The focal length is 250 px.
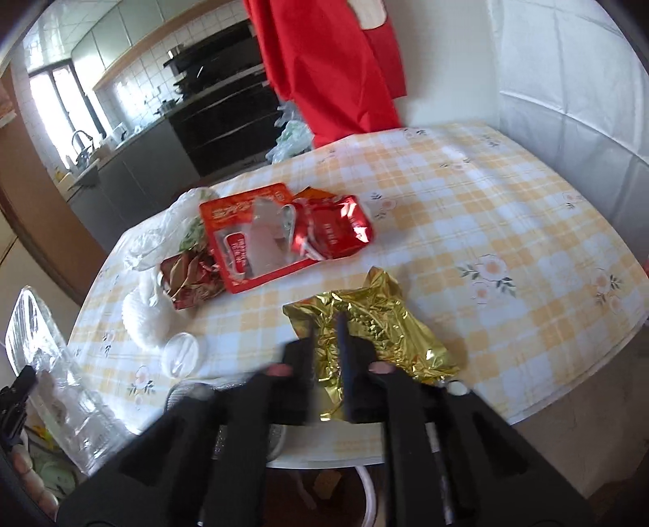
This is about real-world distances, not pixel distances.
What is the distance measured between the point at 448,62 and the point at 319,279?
0.584 metres

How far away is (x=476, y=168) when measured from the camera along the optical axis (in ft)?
1.182

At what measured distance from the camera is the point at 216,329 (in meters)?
0.288

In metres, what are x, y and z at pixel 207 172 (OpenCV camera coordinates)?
(-1.042, -0.780, 1.952)

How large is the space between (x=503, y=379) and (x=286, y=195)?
335mm

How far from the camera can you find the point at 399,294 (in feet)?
0.804

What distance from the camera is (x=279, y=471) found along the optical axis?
0.169 metres

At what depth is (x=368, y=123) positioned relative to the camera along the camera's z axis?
51.6 cm

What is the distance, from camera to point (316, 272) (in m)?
0.307

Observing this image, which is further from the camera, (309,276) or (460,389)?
(309,276)

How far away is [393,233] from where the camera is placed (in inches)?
12.37

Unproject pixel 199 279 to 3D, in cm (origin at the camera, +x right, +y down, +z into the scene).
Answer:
(-16.0, 2.6, 29.0)

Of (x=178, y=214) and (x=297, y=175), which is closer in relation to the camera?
(x=178, y=214)

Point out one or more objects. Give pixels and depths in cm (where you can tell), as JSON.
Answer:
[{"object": "gold foil wrapper", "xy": [377, 324]}, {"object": "table", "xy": [507, 211], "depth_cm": 28.1}, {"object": "crumpled red foil bag", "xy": [337, 231], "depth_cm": 28.1}]

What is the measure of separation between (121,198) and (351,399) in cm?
197.7

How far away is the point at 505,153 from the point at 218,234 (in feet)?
1.748

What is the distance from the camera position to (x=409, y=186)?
37.2 centimetres

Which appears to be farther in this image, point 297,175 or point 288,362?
point 297,175
